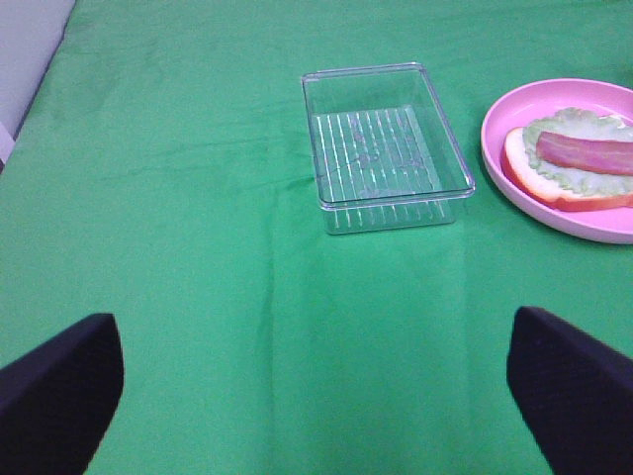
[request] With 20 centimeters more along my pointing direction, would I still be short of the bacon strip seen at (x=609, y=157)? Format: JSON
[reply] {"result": true}
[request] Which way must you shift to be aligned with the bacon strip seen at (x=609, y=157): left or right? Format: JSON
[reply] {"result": "right"}
